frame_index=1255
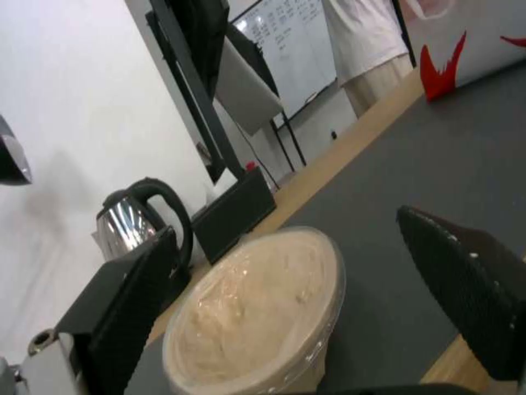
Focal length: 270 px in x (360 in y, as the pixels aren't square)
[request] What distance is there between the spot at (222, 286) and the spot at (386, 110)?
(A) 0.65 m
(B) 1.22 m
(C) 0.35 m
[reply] A
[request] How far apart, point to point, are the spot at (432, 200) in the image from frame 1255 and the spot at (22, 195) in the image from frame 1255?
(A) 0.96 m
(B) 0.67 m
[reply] A
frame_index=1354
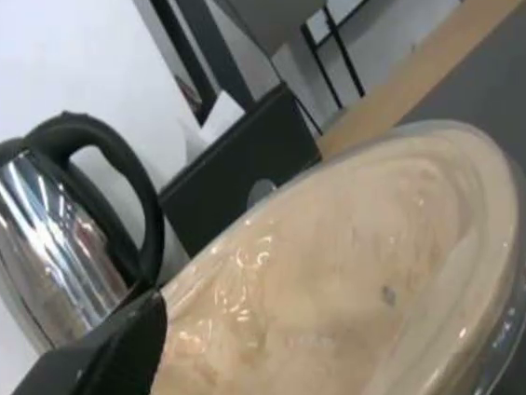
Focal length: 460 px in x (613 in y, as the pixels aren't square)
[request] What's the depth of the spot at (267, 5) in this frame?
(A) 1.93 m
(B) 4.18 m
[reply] A
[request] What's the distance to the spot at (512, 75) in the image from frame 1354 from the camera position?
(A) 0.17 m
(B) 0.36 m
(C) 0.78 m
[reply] B
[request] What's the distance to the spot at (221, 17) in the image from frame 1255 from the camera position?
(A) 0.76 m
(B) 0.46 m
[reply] A
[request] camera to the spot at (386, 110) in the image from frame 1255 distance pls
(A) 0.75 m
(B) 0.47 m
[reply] A
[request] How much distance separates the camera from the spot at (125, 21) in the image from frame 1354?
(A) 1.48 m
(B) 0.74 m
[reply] B
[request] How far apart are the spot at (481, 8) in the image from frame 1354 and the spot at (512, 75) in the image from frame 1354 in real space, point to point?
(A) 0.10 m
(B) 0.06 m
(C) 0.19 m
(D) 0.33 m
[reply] D
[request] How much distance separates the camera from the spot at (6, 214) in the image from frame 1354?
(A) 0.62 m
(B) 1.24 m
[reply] A
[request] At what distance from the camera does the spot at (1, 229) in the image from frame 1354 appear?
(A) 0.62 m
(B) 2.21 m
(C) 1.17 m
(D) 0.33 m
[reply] A
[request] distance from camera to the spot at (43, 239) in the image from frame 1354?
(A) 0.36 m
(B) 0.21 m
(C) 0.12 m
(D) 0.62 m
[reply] D
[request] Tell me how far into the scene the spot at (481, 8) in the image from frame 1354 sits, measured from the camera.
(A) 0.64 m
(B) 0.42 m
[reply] A
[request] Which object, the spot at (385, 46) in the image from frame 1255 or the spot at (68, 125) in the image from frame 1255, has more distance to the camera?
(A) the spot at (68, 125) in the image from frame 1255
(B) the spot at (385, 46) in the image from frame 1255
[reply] B
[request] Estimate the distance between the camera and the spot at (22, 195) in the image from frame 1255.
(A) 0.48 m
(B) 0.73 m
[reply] B
